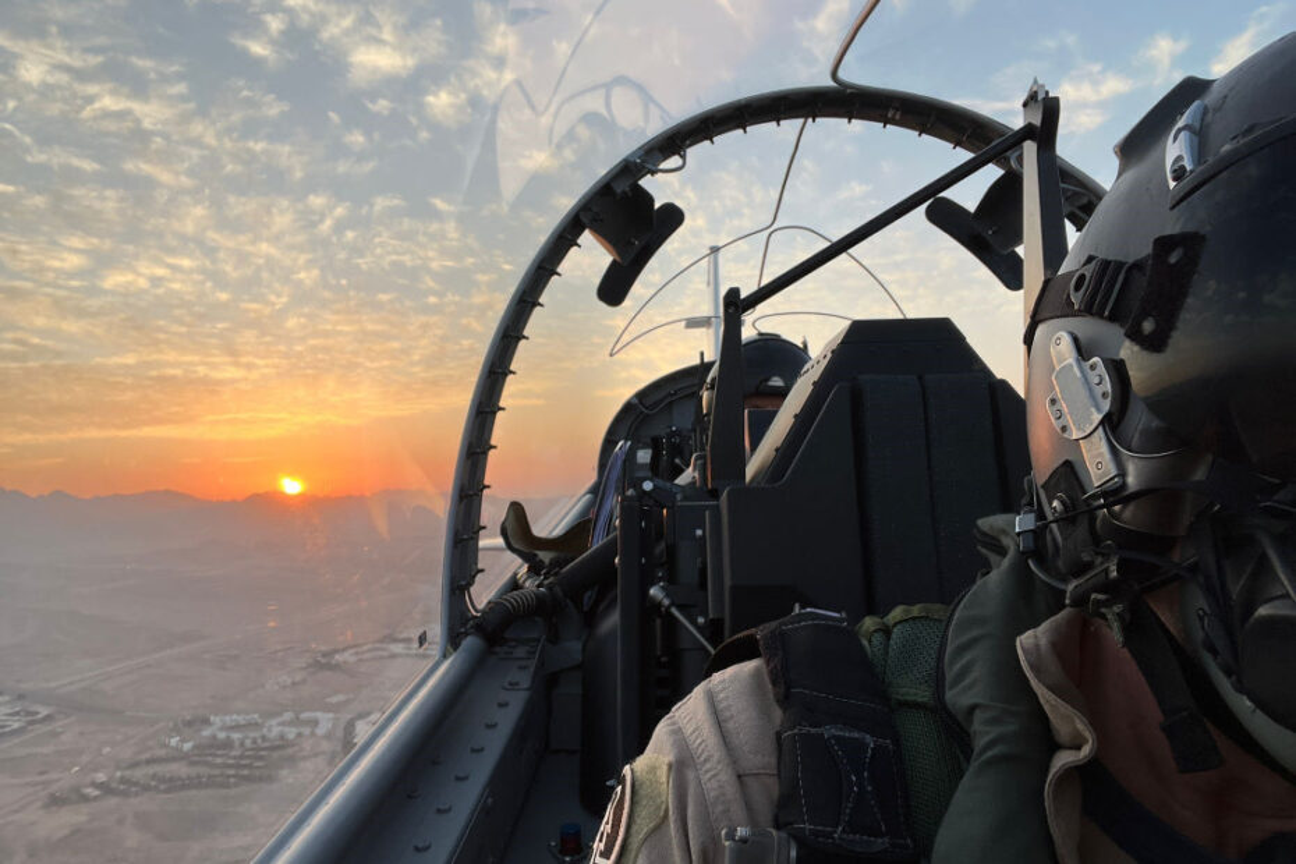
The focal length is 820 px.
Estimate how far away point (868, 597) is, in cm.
122.2
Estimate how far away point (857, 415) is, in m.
1.271
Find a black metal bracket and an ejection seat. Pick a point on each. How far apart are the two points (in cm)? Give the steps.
Black metal bracket: pixel (896, 213), depth ~ 125.9 cm
Ejection seat: pixel (871, 477), depth ~ 124.2 cm
Offset across the image ~ 40.3 cm
Depth offset = 125.9 - 124.2 = 1.7 cm
Total distance = sqrt(offset across the image**2 + depth offset**2) = sqrt(40.3**2 + 1.7**2) = 40.3 cm
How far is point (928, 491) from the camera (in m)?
1.248
